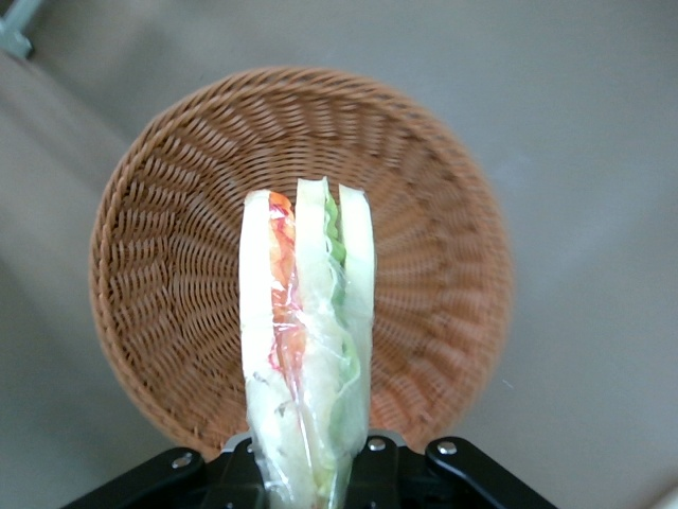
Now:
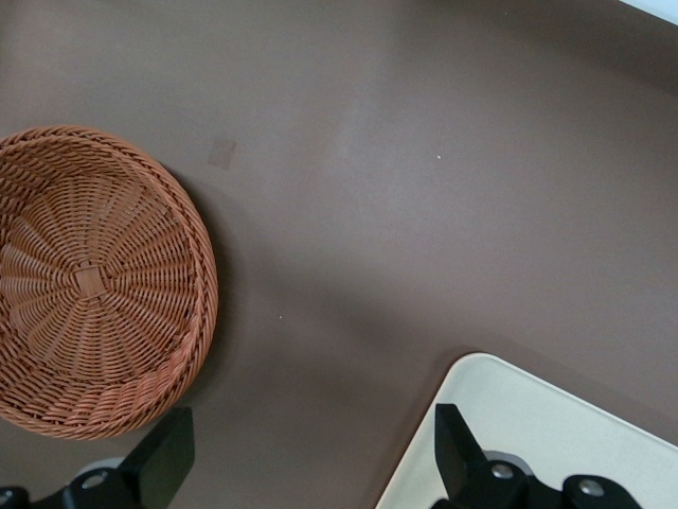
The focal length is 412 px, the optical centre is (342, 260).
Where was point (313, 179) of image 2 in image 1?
[608, 243]
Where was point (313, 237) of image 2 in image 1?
[581, 308]
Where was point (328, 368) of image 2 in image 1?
[539, 455]
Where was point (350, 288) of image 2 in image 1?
[598, 378]
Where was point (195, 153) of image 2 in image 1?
[479, 162]
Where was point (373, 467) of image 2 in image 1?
out of view
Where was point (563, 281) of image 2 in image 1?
out of view
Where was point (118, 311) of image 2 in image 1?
hidden
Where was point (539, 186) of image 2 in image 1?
out of view
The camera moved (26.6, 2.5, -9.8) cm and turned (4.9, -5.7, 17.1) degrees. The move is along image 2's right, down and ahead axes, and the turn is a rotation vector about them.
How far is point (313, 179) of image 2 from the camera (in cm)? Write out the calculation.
In image 1: (608, 243)
Lens distortion: small
With the camera's turn undone = (608, 243) rotated by (-4.9, 5.7, -17.1) degrees = (654, 189)
Shift in x = 654 − 313 = 341 px
Pixels from centre = 654 − 342 = 312 px
Depth = (focal length × move right − pixels from centre × move ahead) / shift = (412 × 26.6 − 312 × (-9.8)) / 341 = (10959.2 − (-3057.6)) / 341 = 14016.8 / 341 = 41.1 cm
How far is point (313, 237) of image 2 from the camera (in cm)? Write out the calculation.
In image 1: (581, 308)
Lens distortion: small
With the camera's turn undone = (581, 308) rotated by (-4.9, 5.7, -17.1) degrees = (650, 263)
Shift in x = 650 − 313 = 337 px
Pixels from centre = 650 − 342 = 308 px
Depth = (focal length × move right − pixels from centre × move ahead) / shift = (412 × 26.6 − 308 × (-9.8)) / 337 = (10959.2 − (-3018.4)) / 337 = 13977.6 / 337 = 41.5 cm
